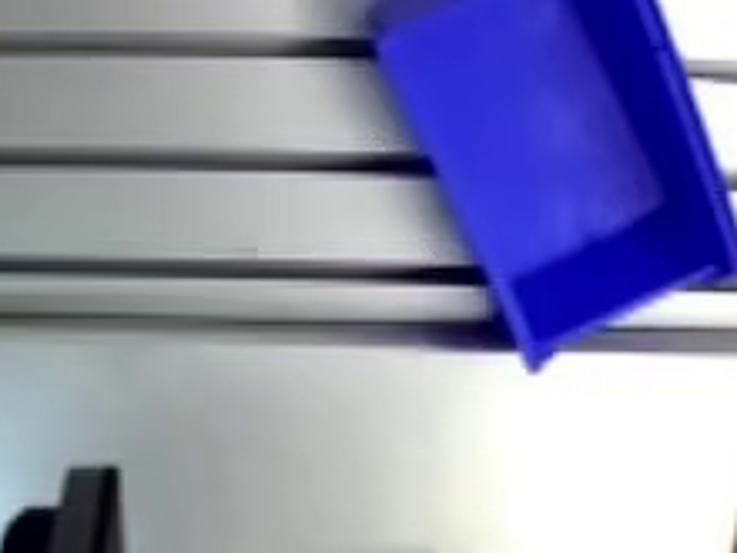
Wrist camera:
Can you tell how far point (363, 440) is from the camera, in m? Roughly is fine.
0.59 meters.
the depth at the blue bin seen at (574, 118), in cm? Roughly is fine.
55 centimeters.
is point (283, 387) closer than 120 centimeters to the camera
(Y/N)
Y.
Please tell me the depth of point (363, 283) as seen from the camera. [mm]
573 millimeters.
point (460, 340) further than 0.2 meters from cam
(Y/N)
Y.
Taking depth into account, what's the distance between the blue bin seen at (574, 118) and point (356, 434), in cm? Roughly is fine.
17 centimeters.
